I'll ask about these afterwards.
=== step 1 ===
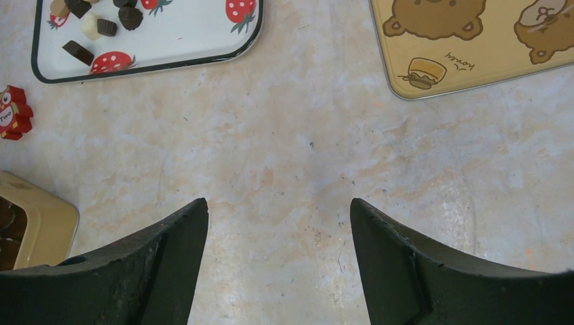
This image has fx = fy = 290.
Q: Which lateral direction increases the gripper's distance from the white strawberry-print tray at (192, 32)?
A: right
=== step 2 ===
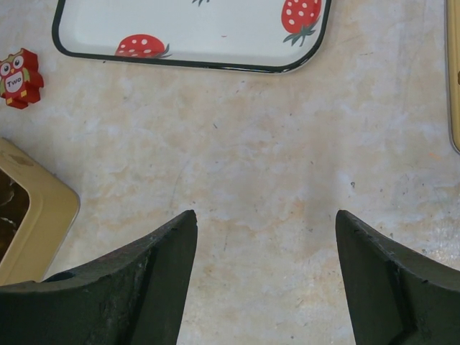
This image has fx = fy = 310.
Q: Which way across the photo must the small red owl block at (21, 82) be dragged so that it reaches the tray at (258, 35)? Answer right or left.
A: right
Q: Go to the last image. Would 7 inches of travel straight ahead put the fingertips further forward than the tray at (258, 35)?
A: no
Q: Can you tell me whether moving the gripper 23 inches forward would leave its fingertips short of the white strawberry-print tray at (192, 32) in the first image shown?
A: no
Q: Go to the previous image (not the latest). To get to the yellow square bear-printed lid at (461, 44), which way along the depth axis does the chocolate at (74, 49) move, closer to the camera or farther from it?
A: closer
